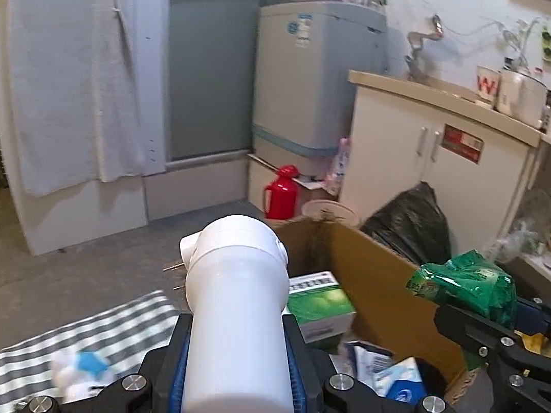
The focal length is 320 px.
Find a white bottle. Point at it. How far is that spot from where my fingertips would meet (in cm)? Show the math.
Where the fingertips would meet: pixel (235, 326), depth ≈ 13.1 cm
White bottle: pixel (238, 328), depth ≈ 9.2 cm
Forward = object depth − fingertip depth = 9.2 − 13.1 = -3.9 cm
Right of the fingertips ≈ 0.1 cm
Down from the fingertips ≈ -1.0 cm
Straight-line distance = √(forward² + right² + down²) = √((-3.9)² + 0.1² + (-1.0)²) = 4.0 cm
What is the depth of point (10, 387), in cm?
20.7
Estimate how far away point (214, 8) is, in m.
1.16
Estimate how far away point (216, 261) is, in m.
0.12
